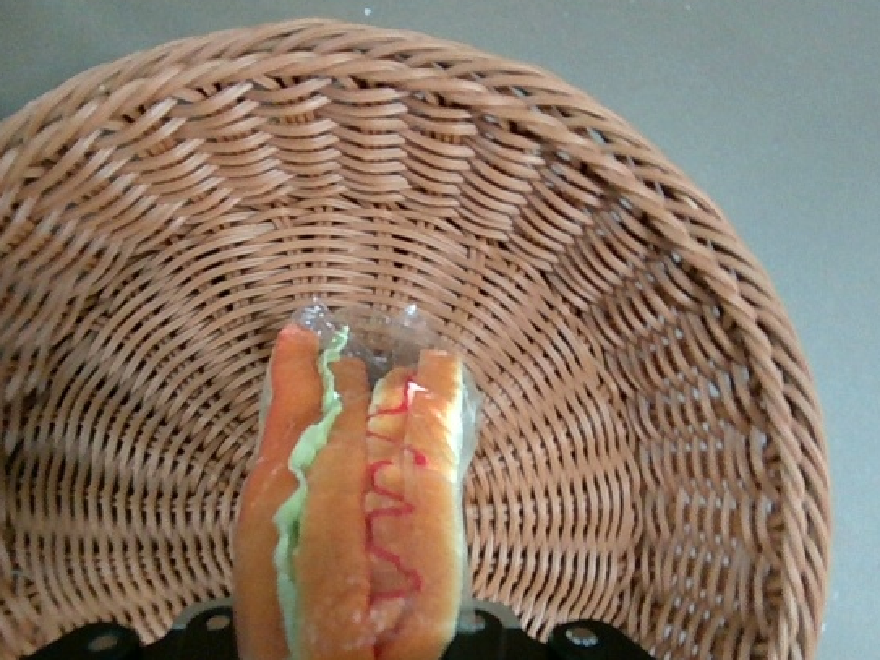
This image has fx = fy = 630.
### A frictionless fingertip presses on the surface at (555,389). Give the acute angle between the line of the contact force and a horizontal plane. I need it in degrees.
83

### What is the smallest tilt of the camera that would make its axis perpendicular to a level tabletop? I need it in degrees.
8

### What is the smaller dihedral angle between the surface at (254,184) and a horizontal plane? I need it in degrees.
55

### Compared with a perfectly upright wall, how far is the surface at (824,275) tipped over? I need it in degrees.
90

